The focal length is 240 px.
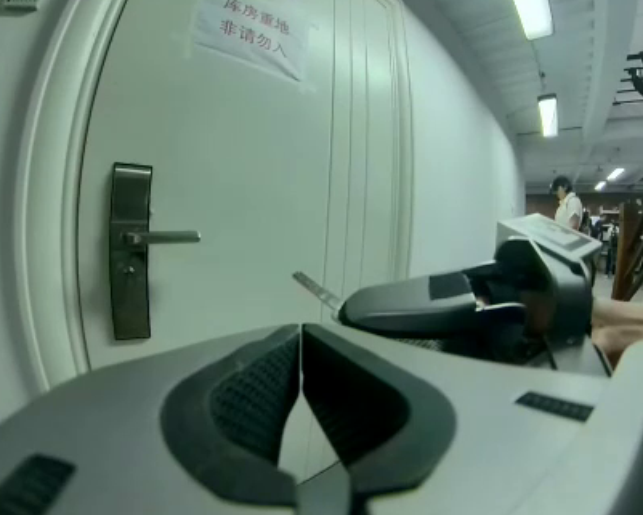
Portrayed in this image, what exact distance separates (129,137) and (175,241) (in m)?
0.215

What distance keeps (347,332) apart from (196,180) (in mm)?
444

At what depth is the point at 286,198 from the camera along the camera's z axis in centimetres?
56.5

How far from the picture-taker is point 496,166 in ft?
6.612

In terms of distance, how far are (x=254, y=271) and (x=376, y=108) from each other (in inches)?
26.64

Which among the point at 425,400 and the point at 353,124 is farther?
the point at 353,124

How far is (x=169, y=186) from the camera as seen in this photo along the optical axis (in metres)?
0.389

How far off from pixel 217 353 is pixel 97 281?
441 millimetres

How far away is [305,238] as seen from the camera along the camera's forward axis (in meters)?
0.623

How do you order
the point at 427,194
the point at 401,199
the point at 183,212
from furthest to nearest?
the point at 427,194 > the point at 401,199 > the point at 183,212

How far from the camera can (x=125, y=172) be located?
32.7 centimetres

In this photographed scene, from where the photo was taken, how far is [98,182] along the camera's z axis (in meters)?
0.305

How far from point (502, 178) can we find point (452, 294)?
2960mm

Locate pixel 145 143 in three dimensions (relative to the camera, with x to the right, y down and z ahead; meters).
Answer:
(-0.324, -0.198, 0.341)

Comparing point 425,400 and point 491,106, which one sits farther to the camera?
point 491,106

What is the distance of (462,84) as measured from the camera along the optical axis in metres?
1.333

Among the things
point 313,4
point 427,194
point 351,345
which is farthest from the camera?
point 427,194

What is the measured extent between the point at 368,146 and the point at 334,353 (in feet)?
2.512

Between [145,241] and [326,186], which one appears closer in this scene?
[145,241]

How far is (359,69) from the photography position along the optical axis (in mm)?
659

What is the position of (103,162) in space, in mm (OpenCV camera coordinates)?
(-380, -149, 302)

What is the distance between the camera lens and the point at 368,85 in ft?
2.271

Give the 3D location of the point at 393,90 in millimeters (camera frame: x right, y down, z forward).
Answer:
(298, -636, 787)
